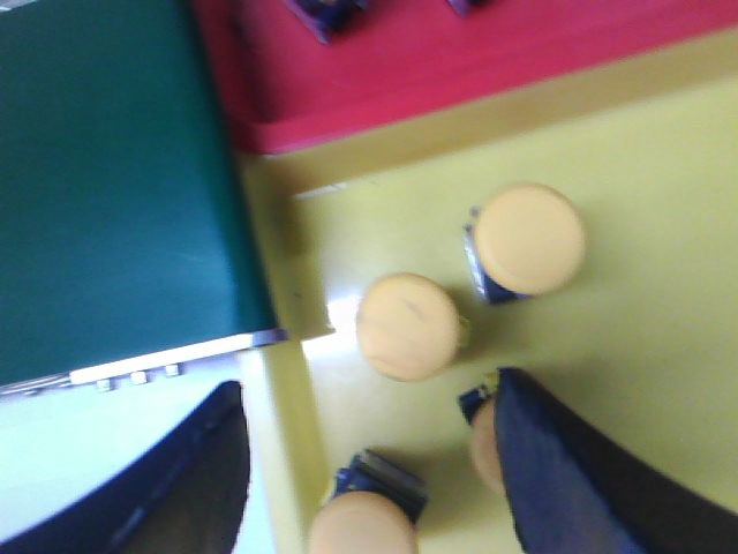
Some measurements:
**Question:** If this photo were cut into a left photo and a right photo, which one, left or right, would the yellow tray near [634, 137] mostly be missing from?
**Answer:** left

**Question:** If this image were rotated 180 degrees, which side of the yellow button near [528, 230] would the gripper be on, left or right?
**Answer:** right

